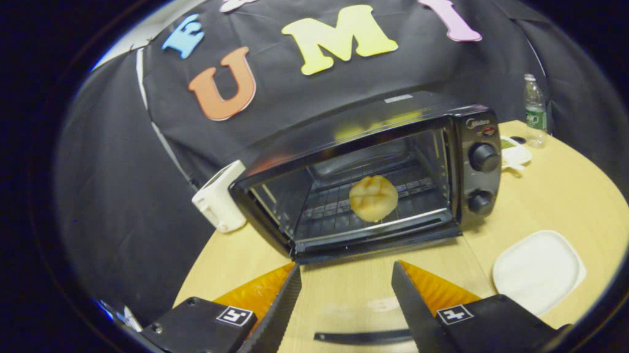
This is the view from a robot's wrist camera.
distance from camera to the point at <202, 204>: 19 inches.
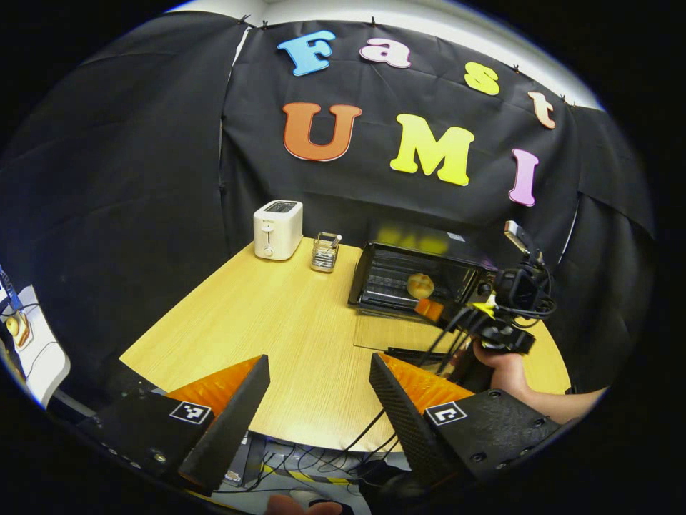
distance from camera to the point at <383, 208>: 33 inches.
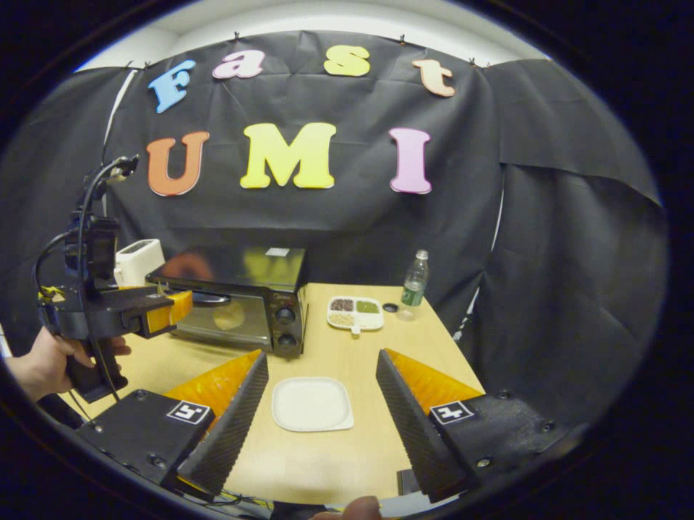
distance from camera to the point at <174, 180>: 26 inches.
